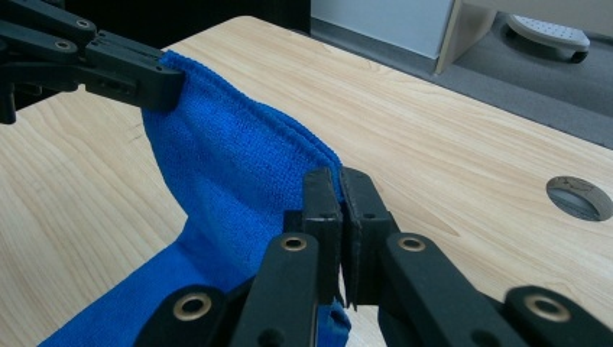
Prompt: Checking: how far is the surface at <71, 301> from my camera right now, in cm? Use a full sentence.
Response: Relative to the camera, the surface at <71, 301> sits at a depth of 23.0 centimeters.

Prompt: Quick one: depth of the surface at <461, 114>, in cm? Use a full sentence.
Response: The range from the camera to the surface at <461, 114> is 35.5 centimeters.

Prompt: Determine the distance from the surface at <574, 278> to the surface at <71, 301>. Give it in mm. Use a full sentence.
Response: distance from the surface at <574, 278> to the surface at <71, 301> is roughly 368 millimeters

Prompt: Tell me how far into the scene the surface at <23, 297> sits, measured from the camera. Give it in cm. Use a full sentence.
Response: From the lens, the surface at <23, 297> is about 23.4 centimeters away.

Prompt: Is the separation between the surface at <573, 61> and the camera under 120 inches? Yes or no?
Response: yes

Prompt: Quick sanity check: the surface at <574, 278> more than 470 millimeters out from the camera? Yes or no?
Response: no

